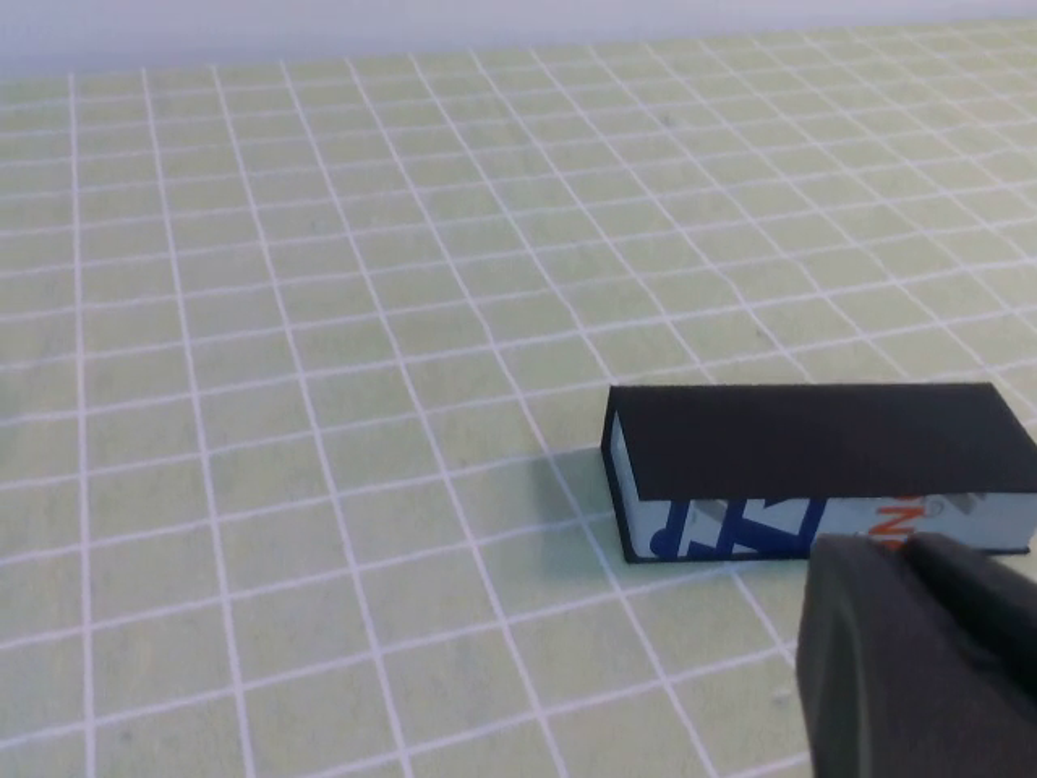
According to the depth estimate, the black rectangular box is 37.5 centimetres from the camera.
